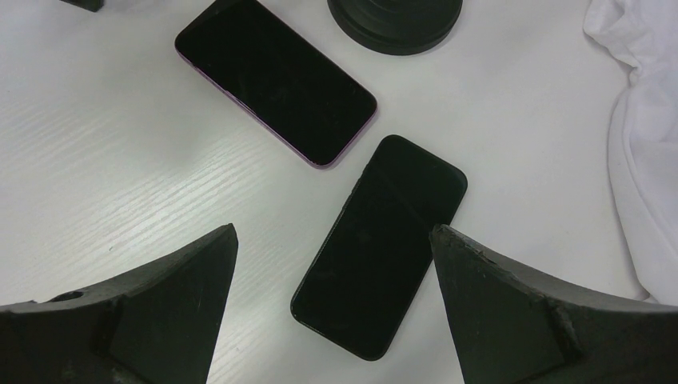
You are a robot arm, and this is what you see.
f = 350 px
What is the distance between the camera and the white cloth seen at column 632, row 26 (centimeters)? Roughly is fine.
Roughly 28 cm.
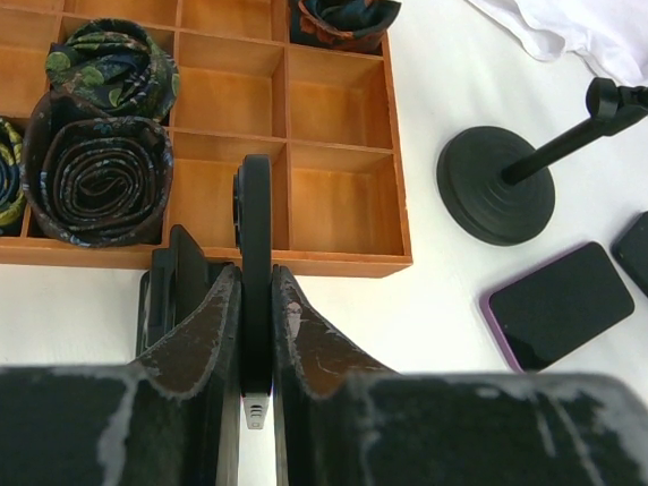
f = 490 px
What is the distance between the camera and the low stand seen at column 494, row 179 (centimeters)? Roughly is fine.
Roughly 42 cm.
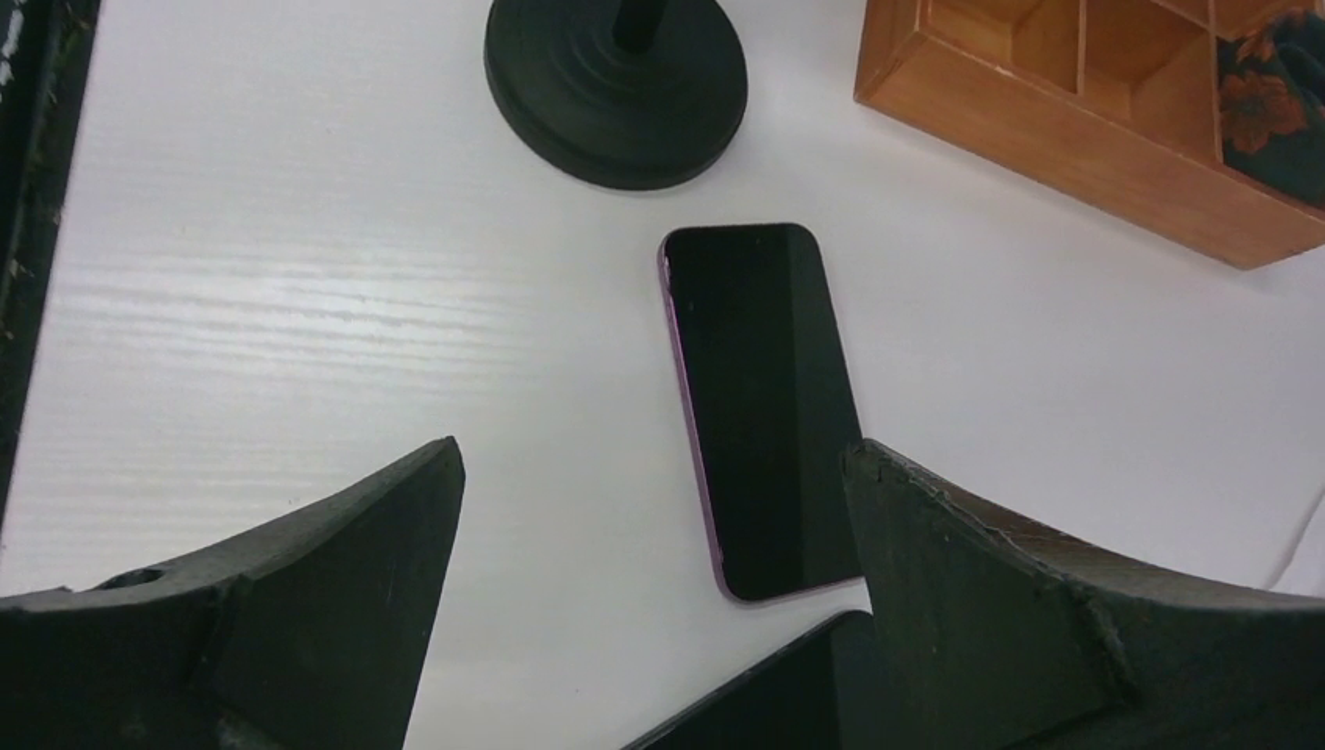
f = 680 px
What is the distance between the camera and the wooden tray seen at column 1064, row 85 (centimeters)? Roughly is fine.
Roughly 31 cm.
